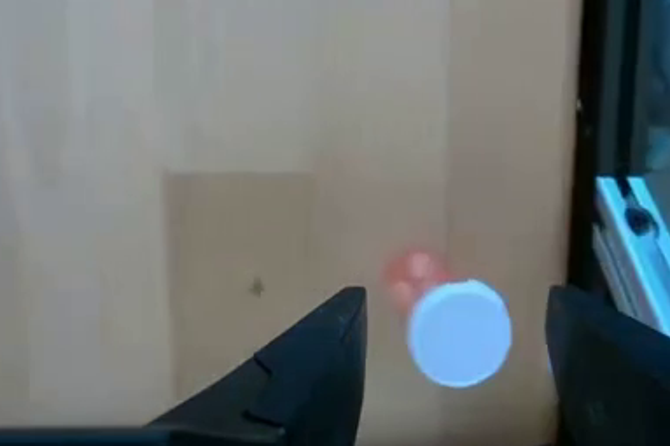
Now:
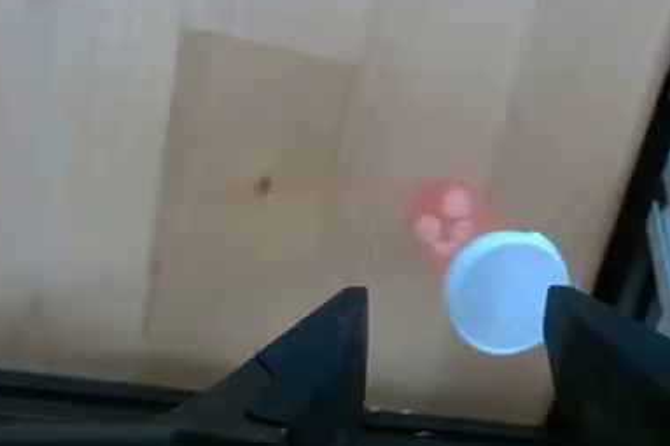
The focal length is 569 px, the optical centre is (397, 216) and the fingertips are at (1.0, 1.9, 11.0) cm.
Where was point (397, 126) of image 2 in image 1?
[354, 213]
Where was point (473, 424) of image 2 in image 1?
out of view
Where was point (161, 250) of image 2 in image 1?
[181, 361]
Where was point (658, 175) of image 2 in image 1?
[592, 201]
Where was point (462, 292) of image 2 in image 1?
[422, 338]
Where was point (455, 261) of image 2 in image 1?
[414, 313]
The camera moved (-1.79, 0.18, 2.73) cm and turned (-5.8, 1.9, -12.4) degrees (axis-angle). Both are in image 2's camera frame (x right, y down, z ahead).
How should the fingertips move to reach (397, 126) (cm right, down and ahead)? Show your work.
Match in image 1: (354, 213)
Lens distortion: small
Corrected for the turn = (354, 213) rotated by (5.8, -1.9, 12.4) degrees = (343, 144)
Parallax in x = 343 − 397 = -54 px
Pixels from centre = 343 − 397 = -54 px
Depth = (focal length × move right − pixels from centre × move ahead) ÷ parallax = (569 × (-1.79) − (-54) × 2.73) ÷ (-54) = (-1018.51 − (-147.42)) ÷ (-54) = -871.09 ÷ (-54) = 16.1 cm
Right of the camera = (x − centre x) × depth ÷ focal length = (397 − 397) × 16.1 ÷ 569 = 0.0 cm
Down from the camera = (y − centre y) × depth ÷ focal length = (126 − 216) × 16.1 ÷ 569 = -2.5 cm
From the fingertips = (right, down, depth) − fingertips = (0.0, -2.5, 16.1) − (1.0, 1.9, 11.0) = (-1.0, -4.4, 5.1) cm
Between the fingers? no
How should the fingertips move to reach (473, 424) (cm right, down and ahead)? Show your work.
Match in image 1: out of view, so can't triangulate
Depth by eye ≈ 19.2 cm
Right of the camera = (x − centre x) × depth ÷ focal length = (473 − 397) × 19.2 ÷ 569 = 2.6 cm
Down from the camera = (y − centre y) × depth ÷ focal length = (424 − 216) × 19.2 ÷ 569 = 7.0 cm
From the fingertips = (right, down, depth) − fingertips = (2.6, 7.0, 19.2) − (1.0, 1.9, 11.0) = (1.6, 5.1, 8.2) cm
Between the fingers? no
